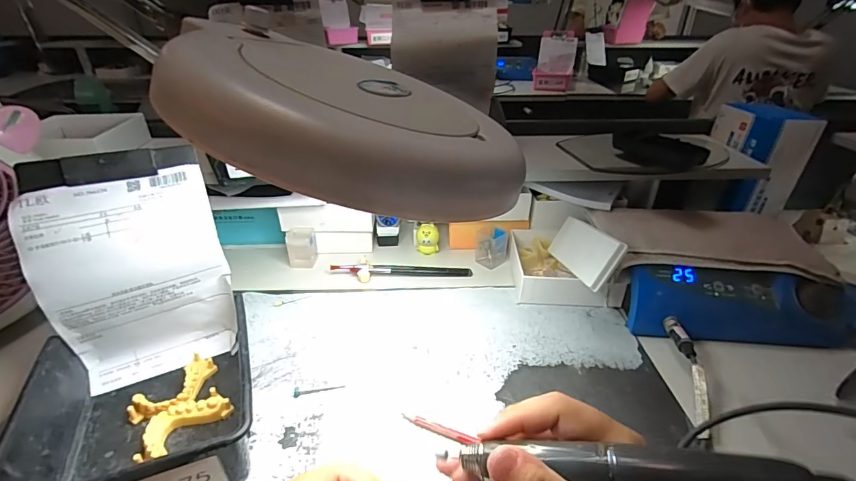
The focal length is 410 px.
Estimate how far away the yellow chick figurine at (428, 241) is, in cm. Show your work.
Edges: (426, 223), (426, 255)
True size across the line of sight ≈ 4.7 cm
Size in the image = 255 − 223 = 32 px
Depth = focal length × true size / size in the image = 410 × 4.7 / 32 = 60.2 cm
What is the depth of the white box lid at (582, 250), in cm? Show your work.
Edges: (556, 234), (614, 271)
True size across the line of sight ≈ 8.5 cm
Size in the image = √((614 − 556)² + (271 − 234)²) = 69 px
Depth = focal length × true size / size in the image = 410 × 8.5 / 69 = 50.5 cm
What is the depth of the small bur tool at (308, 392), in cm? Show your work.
Edges: (292, 397), (345, 385)
True size across the line of sight ≈ 5.3 cm
Size in the image = √((345 − 292)² + (397 − 385)²) = 54 px
Depth = focal length × true size / size in the image = 410 × 5.3 / 54 = 40.2 cm
